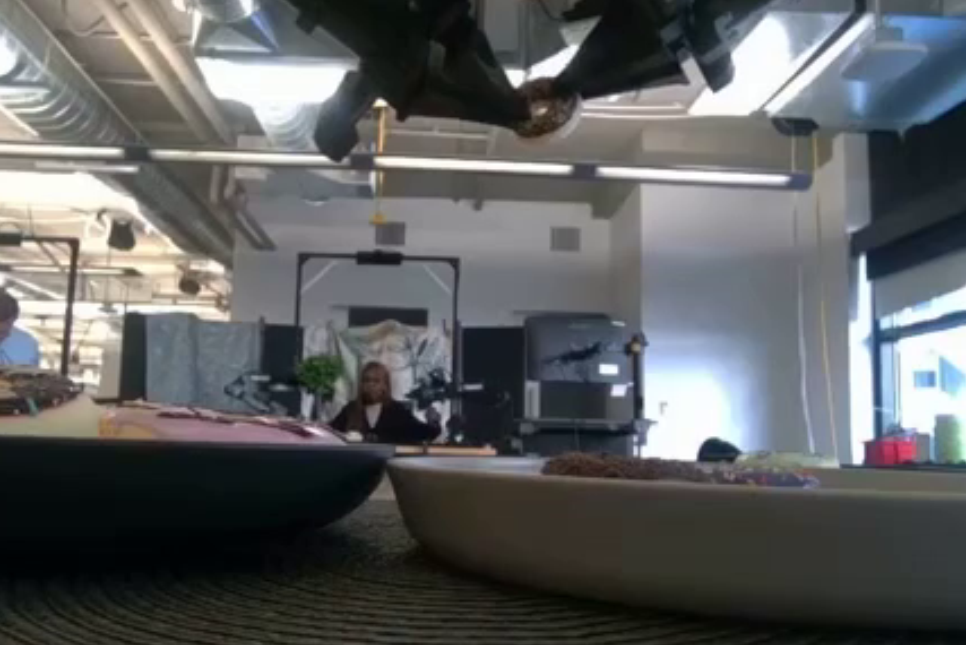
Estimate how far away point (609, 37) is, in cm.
43.0
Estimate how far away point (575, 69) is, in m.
0.446
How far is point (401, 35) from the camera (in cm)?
39.6
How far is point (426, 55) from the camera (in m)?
0.444
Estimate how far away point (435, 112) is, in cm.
43.9
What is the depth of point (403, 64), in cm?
42.6
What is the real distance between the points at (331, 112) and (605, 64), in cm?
16.4
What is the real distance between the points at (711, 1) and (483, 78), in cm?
12.8
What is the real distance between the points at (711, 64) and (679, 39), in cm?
7.2
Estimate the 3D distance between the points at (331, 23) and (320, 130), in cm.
7.2
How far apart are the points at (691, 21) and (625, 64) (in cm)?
4.1
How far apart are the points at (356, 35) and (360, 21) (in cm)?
0.9
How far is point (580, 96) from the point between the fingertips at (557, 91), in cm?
1.4
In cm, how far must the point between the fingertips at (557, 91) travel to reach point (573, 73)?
2.1
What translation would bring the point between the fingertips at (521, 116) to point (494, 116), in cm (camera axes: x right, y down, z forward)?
-1.8, 0.4, -1.2
